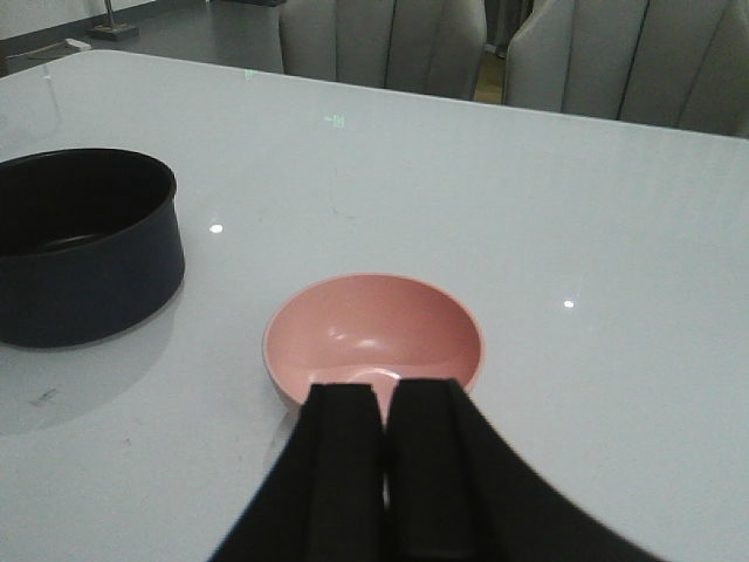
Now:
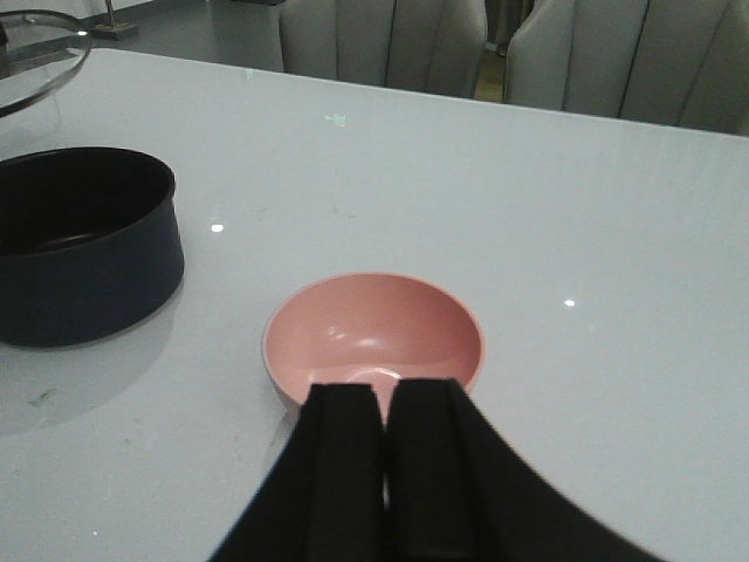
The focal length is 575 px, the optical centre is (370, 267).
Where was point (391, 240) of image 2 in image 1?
[391, 241]
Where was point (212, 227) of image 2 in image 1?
[211, 228]
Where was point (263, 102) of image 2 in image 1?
[263, 103]
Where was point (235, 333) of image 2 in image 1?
[235, 333]
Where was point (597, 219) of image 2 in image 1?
[596, 220]
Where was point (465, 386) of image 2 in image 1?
[465, 387]
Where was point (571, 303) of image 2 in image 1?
[570, 304]
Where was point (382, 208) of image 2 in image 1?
[381, 210]
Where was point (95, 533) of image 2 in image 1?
[95, 533]
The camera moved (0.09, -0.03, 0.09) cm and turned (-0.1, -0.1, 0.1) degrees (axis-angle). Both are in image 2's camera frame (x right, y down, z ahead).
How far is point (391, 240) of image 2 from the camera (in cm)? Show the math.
Match in image 1: (391, 241)
Lens distortion: small
Without the rotation = (391, 241) rotated by (0.1, 0.1, -0.1) degrees = (392, 240)
Disparity in x = 392 - 391 = 1 px, too small to triangulate
Estimated depth ≈ 54.5 cm
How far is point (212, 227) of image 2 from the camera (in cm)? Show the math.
Match in image 1: (211, 228)
Lens distortion: small
Without the rotation = (211, 228) rotated by (0.1, 0.1, -0.1) degrees = (212, 227)
Disparity in x = 212 - 212 = 0 px, too small to triangulate
Estimated depth ≈ 55.9 cm
